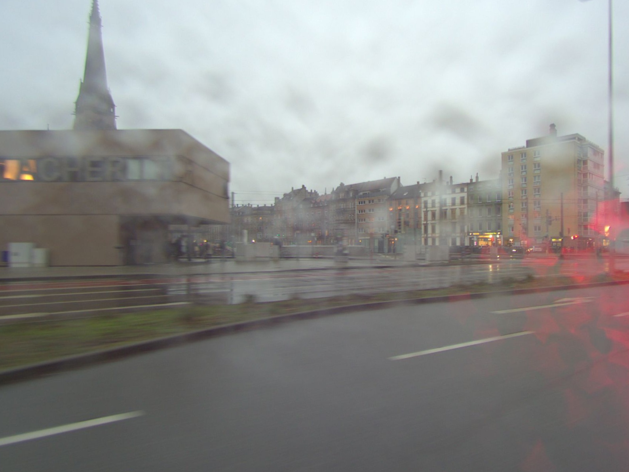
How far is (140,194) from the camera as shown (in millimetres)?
22884

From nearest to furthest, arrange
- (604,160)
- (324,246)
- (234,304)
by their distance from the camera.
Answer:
(234,304) → (604,160) → (324,246)

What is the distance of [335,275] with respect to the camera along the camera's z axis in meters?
29.6

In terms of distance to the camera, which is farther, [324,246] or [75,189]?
[324,246]

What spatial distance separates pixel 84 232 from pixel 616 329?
981 inches

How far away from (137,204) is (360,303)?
1850 centimetres

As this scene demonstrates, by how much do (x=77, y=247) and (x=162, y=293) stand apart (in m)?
5.20

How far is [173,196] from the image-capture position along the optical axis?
74.6 ft

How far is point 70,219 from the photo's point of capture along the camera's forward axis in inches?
915

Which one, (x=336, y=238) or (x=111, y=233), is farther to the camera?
(x=336, y=238)

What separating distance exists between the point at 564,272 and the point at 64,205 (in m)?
26.3

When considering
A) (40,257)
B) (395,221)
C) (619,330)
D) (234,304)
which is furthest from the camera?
(395,221)

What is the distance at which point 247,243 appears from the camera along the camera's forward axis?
3122 cm

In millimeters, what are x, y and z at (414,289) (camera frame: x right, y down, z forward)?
(2931, 1504, 11195)

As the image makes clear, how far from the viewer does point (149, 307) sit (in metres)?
8.23

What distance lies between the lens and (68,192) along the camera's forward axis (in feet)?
76.5

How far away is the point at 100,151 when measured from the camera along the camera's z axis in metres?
23.1

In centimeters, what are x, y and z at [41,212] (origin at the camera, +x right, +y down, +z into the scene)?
(-1551, -128, 2339)

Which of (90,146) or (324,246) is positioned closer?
(90,146)

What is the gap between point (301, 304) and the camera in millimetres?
8294

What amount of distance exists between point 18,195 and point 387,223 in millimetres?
30214

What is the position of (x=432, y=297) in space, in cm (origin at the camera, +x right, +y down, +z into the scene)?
(293, 145, 942)

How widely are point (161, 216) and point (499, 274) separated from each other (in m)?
20.5
